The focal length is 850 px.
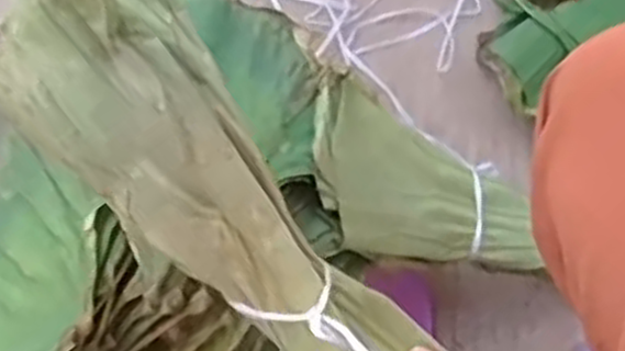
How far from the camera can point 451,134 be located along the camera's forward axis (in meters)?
1.029

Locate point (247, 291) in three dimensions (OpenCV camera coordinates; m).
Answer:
(-0.030, 0.057, 0.437)

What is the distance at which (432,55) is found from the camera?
3.587 ft

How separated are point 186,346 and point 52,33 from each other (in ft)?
0.896

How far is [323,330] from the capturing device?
1.318 ft

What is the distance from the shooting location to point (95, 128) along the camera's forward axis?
1.372ft

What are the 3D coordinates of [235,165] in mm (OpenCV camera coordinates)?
(-35, -5, 418)

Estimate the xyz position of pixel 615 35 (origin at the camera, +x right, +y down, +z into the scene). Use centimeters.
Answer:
(20.2, -9.3, 54.1)

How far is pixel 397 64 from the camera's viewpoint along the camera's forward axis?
3.606ft

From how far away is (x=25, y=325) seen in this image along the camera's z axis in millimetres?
590

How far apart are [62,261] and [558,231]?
13.09 inches

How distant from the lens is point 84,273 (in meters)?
0.566

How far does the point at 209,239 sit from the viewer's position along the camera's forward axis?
429 mm

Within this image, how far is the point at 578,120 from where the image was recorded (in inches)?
21.38
